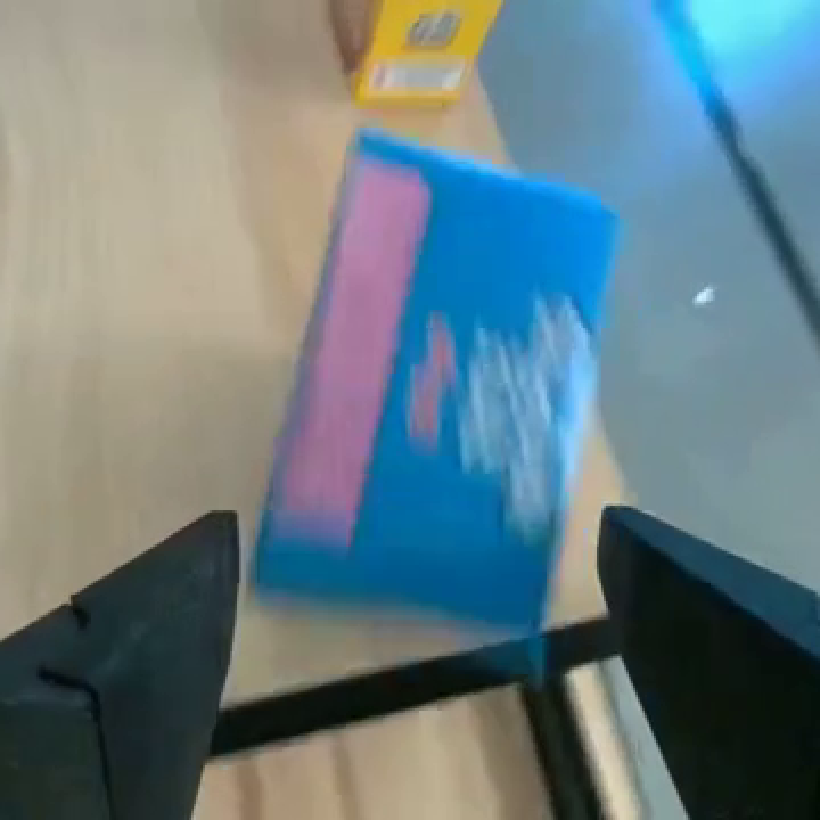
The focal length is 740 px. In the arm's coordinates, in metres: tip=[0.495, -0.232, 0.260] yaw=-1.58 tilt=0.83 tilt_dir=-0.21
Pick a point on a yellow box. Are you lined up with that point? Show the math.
Yellow box: at (408, 42)
Spot straight below the gripper: (311, 642)
Gap right in the picture: about 0.024 m
Gap up in the picture: about 0.208 m
Picture right, in the arm's axes = (cos(yaw), sin(yaw)) = (cos(-1.58), sin(-1.58)) = (-0.009, -1.000)
Picture up, in the arm's axes = (-sin(yaw), cos(yaw)) = (1.000, -0.009)
Move = gap right * picture right + gap up * picture up = 0.024 * (-0.009, -1.000) + 0.208 * (1.000, -0.009) = (0.208, -0.026) m
Target = tip + move = (0.495, -0.232) + (0.208, -0.026) = (0.703, -0.258) m
Length of the move = sqrt(0.208^2 + (-0.026)^2) = 0.210 m
Lined up (within 0.02 m)? 0.210 >= 0.02, so no
